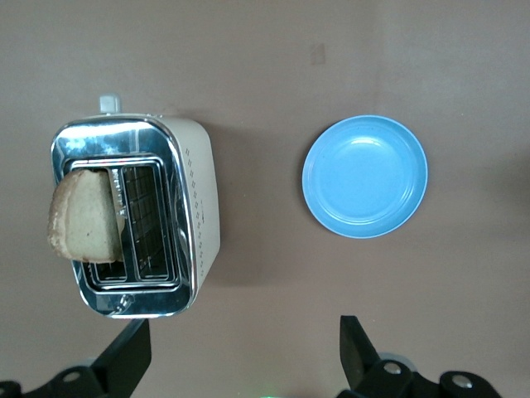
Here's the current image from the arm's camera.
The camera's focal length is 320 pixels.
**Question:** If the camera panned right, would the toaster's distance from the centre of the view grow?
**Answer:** yes

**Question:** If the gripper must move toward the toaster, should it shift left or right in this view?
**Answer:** left

